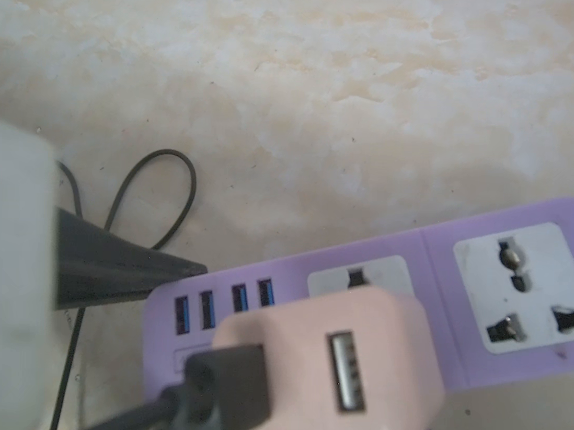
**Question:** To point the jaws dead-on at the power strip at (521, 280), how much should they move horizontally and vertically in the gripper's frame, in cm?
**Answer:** 6.8 to the right / 2.6 up

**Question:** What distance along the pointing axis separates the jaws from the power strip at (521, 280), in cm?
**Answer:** 2.0

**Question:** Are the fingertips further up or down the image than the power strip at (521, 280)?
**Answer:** down

